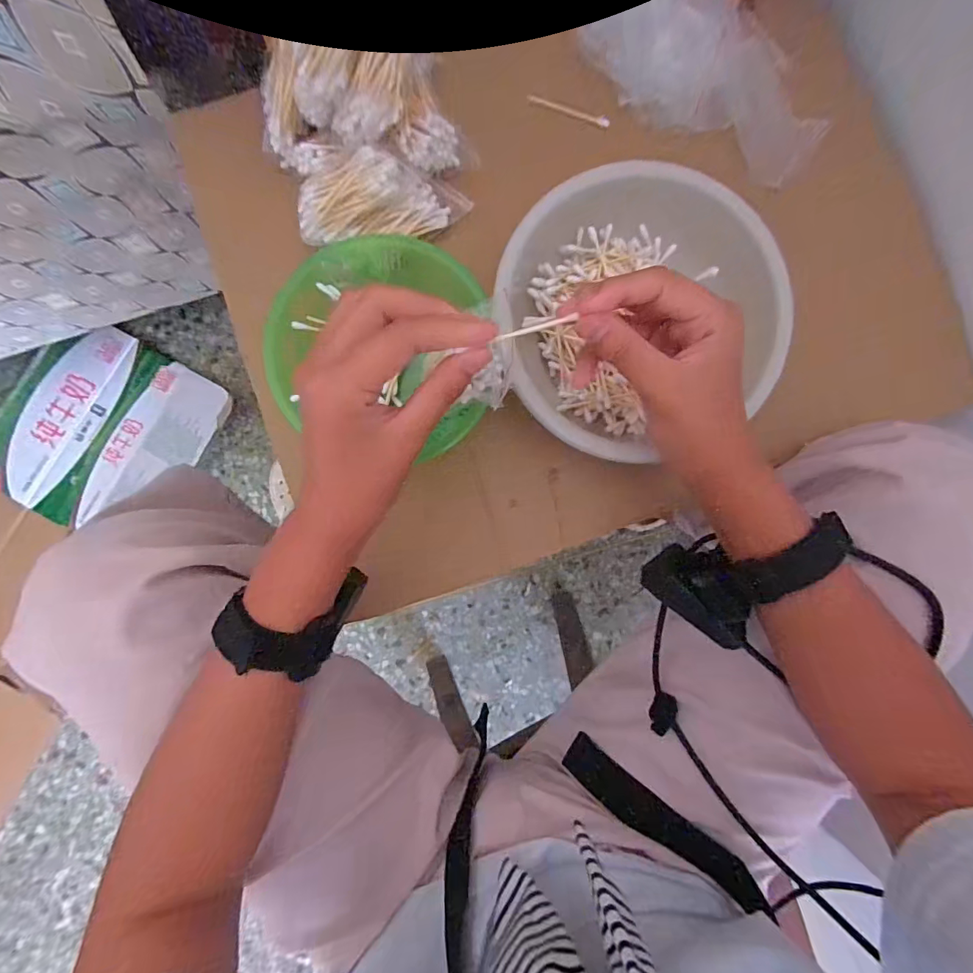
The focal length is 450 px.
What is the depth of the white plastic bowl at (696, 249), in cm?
32.0
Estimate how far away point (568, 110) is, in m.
0.359
